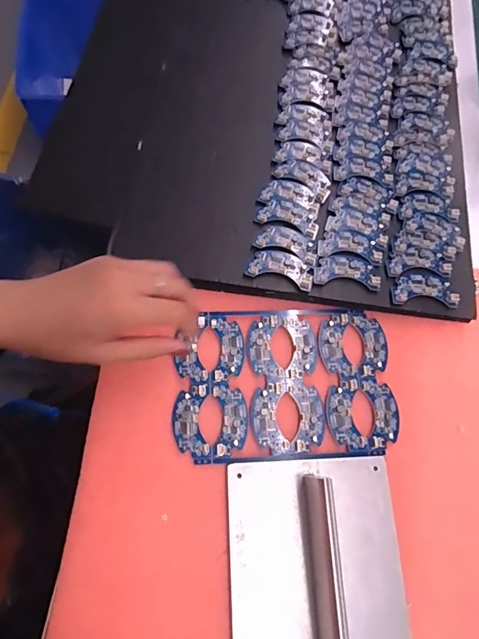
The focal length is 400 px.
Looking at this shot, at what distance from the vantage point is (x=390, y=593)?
1.054 feet

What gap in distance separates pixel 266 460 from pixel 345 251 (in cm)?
21.4

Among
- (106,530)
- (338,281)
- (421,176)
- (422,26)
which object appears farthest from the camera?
(422,26)

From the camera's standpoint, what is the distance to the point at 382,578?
0.33 meters

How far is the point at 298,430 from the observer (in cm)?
36.4

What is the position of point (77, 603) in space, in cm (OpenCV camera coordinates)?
(-12.4, 21.7, 30.8)

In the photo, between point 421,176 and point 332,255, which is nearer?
point 332,255

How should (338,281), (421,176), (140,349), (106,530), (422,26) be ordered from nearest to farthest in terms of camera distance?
(140,349), (106,530), (338,281), (421,176), (422,26)

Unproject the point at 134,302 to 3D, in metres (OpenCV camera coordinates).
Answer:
(-0.072, -0.011, 0.275)

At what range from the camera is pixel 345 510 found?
34.5 centimetres

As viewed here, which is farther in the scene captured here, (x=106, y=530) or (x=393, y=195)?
(x=393, y=195)

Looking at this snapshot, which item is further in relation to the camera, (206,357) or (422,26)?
(422,26)

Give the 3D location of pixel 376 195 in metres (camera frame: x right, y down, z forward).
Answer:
(0.146, -0.132, 0.429)

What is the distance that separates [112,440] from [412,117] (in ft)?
1.58

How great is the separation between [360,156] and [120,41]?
40.9 cm

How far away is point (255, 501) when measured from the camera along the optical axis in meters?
0.34

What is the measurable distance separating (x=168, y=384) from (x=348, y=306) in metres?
0.19

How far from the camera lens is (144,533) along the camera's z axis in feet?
1.09

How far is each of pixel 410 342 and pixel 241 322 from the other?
0.556 feet

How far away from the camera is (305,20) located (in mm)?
522

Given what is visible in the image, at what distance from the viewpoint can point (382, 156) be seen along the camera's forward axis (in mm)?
450

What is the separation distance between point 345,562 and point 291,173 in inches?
14.66

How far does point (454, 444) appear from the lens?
1.230 ft
